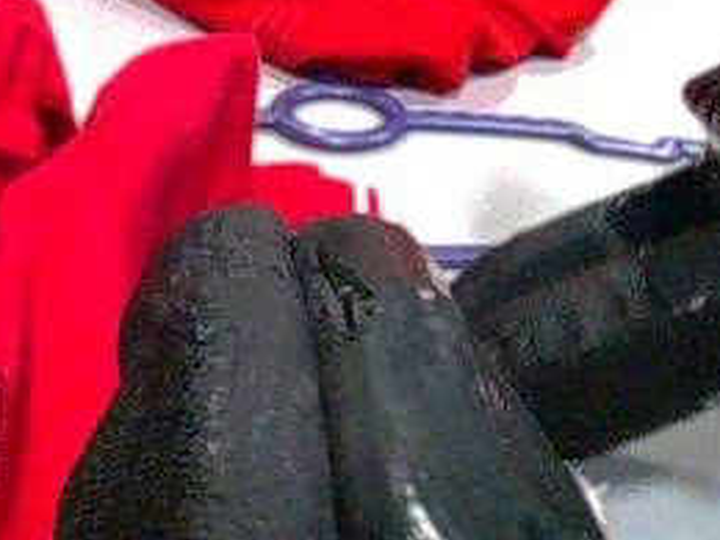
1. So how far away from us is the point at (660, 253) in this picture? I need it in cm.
19.1 centimeters
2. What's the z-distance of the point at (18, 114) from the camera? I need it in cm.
22.7 centimeters
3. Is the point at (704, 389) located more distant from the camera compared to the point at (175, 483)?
yes
